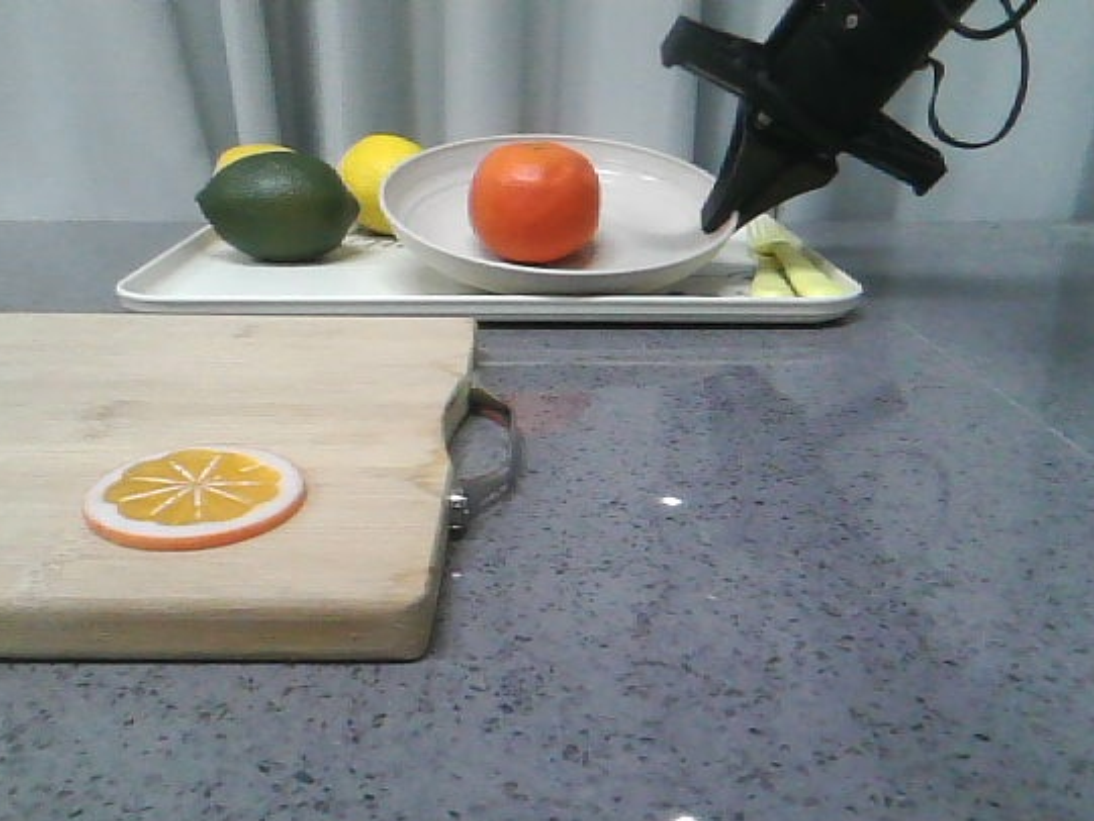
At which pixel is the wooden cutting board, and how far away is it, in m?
(201, 530), 0.247 m
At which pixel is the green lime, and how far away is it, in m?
(259, 209), 0.572 m
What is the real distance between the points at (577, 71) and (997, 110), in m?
0.325
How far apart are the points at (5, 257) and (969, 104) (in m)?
0.758
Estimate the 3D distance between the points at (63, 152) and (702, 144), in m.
0.484
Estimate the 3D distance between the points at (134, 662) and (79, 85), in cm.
61.9
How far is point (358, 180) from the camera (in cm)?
65.1
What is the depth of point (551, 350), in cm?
48.9
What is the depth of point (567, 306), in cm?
47.8
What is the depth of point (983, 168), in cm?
77.8
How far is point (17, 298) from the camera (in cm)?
79.5
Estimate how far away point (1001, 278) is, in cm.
79.9
